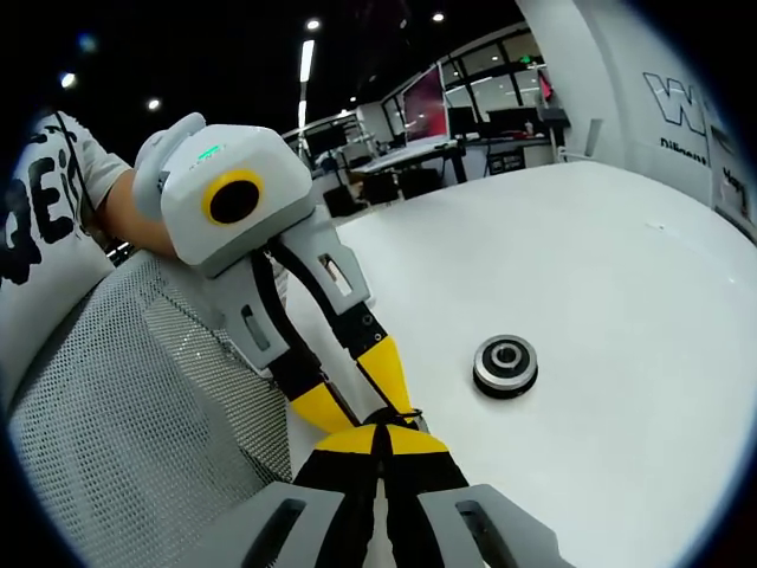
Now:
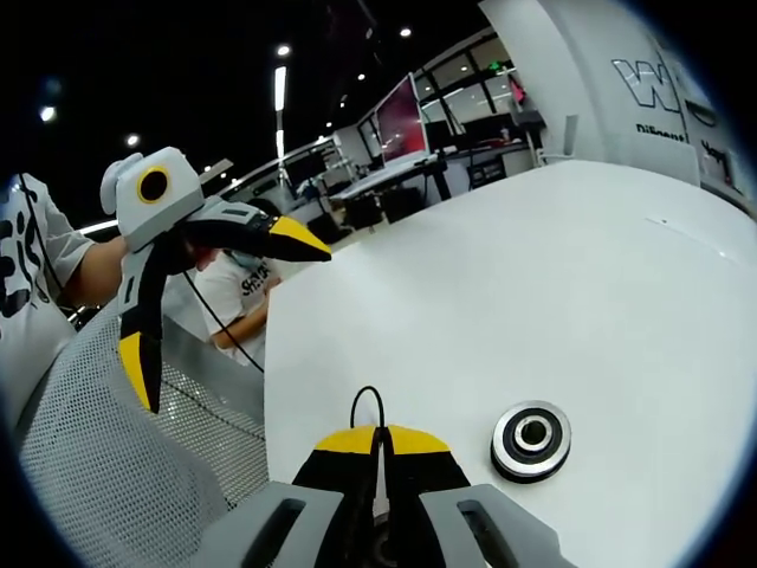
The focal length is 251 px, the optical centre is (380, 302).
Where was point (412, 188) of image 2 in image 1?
[430, 169]
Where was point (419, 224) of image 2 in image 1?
[433, 202]
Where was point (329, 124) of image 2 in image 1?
[353, 99]
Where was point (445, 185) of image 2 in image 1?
[462, 169]
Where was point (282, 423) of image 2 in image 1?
hidden
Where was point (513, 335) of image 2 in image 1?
[501, 293]
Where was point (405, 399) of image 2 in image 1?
[408, 331]
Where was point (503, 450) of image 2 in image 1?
[482, 365]
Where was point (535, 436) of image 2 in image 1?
[507, 357]
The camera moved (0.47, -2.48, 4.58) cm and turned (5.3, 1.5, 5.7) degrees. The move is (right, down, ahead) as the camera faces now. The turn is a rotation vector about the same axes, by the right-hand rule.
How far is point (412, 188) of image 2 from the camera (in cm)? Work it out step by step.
In image 1: (430, 169)
Lens distortion: too large to triangulate
Estimated depth ≈ 203.4 cm
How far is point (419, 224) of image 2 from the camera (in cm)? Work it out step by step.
In image 1: (433, 202)
Lens distortion: small
Without the rotation = (433, 202) rotated by (-5.3, -1.5, -5.7) degrees = (416, 224)
Disparity in x = 416 − 419 = -3 px, too small to triangulate
Estimated depth ≈ 48.5 cm
